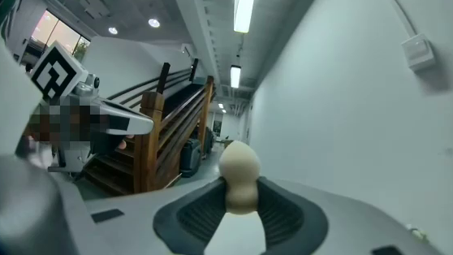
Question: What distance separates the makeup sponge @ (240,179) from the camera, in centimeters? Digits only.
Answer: 9.6

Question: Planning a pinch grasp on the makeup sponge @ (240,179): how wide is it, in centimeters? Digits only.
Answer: 3.1

